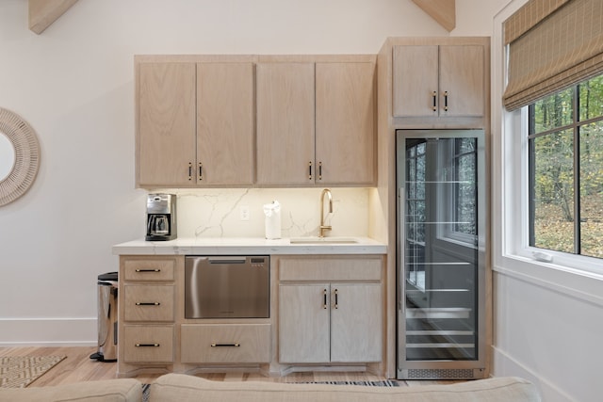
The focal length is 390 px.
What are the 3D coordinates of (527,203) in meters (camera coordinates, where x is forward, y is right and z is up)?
(2.47, 1.43, -0.02)

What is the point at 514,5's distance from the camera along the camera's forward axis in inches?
94.2

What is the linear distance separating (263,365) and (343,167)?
1579 mm

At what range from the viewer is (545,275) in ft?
6.94

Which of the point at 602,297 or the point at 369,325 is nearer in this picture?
the point at 602,297

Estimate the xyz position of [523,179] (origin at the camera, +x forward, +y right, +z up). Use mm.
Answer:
(2479, 1412, 138)

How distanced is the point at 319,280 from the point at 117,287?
159cm

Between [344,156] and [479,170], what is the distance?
96cm

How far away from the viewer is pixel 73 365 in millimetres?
2953

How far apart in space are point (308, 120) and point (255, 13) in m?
1.16

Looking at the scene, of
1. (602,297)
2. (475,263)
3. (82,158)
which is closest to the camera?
(602,297)

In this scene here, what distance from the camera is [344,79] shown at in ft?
9.87

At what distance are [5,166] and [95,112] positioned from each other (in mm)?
882

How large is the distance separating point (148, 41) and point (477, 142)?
9.21ft

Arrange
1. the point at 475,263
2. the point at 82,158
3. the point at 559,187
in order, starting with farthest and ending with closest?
the point at 82,158, the point at 475,263, the point at 559,187

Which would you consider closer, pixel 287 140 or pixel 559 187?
pixel 559 187

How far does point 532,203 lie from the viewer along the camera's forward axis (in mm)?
2443

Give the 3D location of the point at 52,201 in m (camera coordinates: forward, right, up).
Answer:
(3.38, -2.16, -0.01)

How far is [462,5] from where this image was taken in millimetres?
3137

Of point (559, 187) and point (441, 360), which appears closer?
point (559, 187)

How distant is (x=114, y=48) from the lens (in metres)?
3.38

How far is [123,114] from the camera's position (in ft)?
11.1

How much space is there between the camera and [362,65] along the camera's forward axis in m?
3.00
